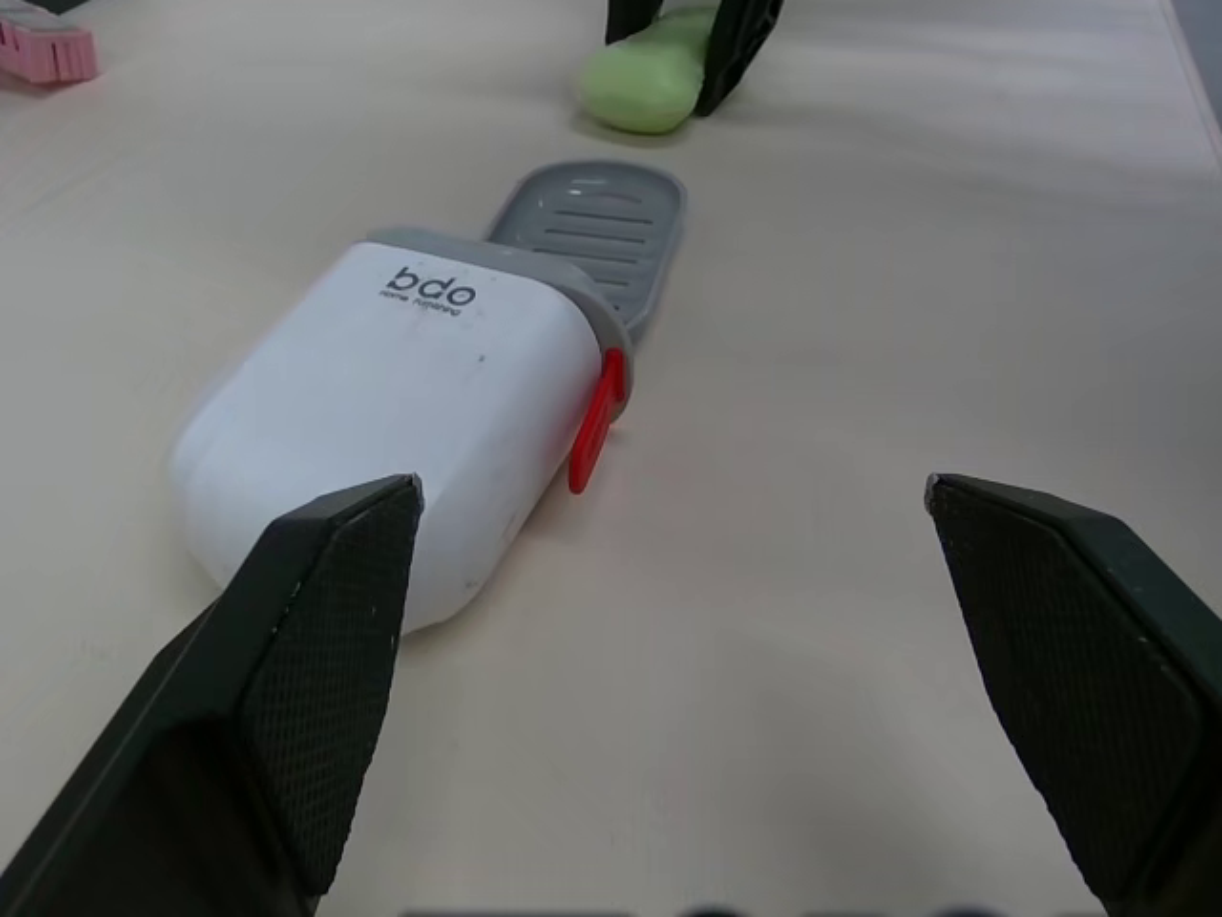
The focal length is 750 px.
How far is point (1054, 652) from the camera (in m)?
0.074
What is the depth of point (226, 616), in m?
0.064
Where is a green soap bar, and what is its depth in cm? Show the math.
Position in the image: (638, 86)
Edges: (594, 55), (703, 76)
Apparent size = √((703 − 594)² + (76 − 55)²) = 111 px
Physical size ≈ 4.2 cm
Distance from the camera = focal length × physical size ÷ apparent size = 750 × 4.2 ÷ 111 = 28.4 cm
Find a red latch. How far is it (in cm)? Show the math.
Position in the image: (613, 383)
Edges: (575, 491), (622, 353)
Apparent size = √((622 − 575)² + (491 − 353)²) = 146 px
Physical size ≈ 3.2 cm
Distance from the camera = focal length × physical size ÷ apparent size = 750 × 3.2 ÷ 146 = 16.4 cm
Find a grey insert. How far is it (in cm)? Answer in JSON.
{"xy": [608, 218], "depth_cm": 23.8}
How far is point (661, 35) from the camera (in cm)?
28.7
